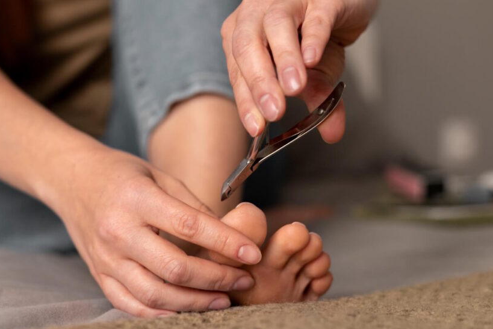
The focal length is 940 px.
Operator: The metal nail clipper at (279, 142) is less than 10 inches from camera, true?
Robot: no
Operator: How much distance separates the camera from point (108, 170)? I need it in inches.
Robot: 24.4
Operator: What is the depth value of point (18, 219)? I need it in inches.
Robot: 32.8
Operator: How much is the distance from point (108, 170) to the metal nail clipper at (279, 142)? I need it in inches.
Robot: 4.6
Operator: is point (214, 275) behind point (191, 117) depth-wise
Robot: no
